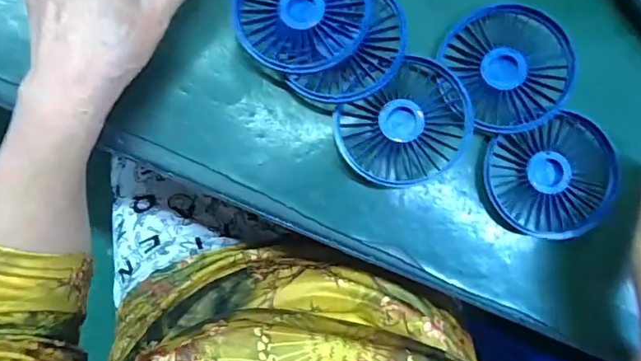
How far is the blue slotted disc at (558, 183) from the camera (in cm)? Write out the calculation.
Endpoints: (482, 175), (618, 175)
Actual span ≈ 9.3 cm
Span in pixels = 618 - 482 = 136 px
Focal length ≈ 480 px
Distance = focal length · actual span / span in pixels = 480 · 9.3 / 136 = 32.8 cm
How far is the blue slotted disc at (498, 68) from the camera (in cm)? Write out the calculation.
Endpoints: (481, 9), (543, 122)
Actual span ≈ 8.8 cm
Span in pixels = √((543 - 481)² + (122 - 9)²) = 129 px
Distance = focal length · actual span / span in pixels = 480 · 8.8 / 129 = 32.7 cm
